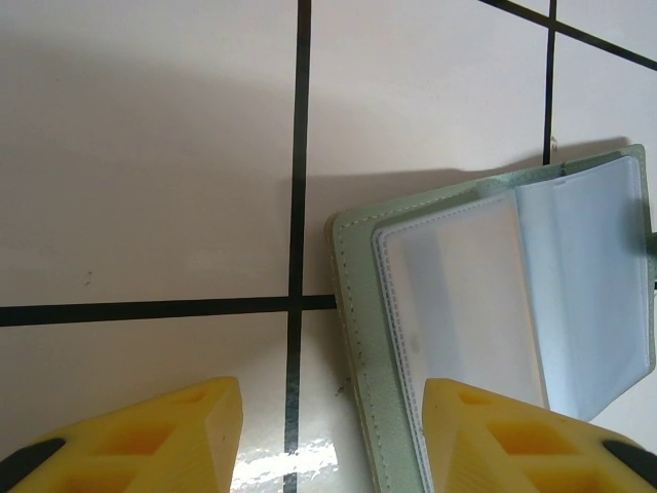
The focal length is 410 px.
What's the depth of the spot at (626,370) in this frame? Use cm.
Approx. 17.6 cm
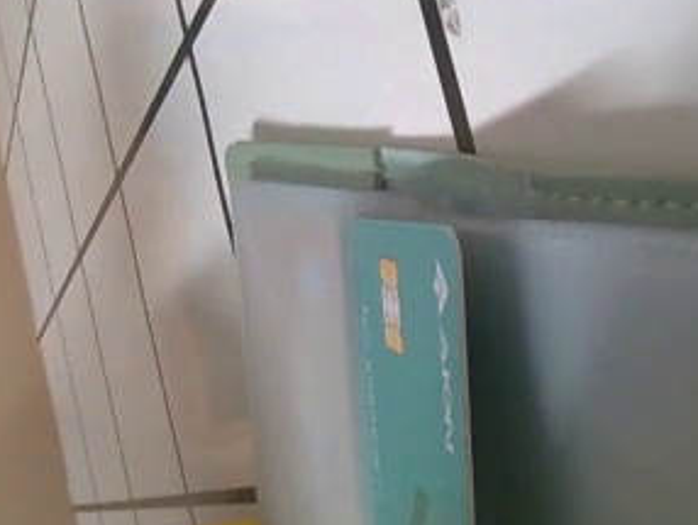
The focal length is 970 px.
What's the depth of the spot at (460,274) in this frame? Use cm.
Approx. 9.7 cm
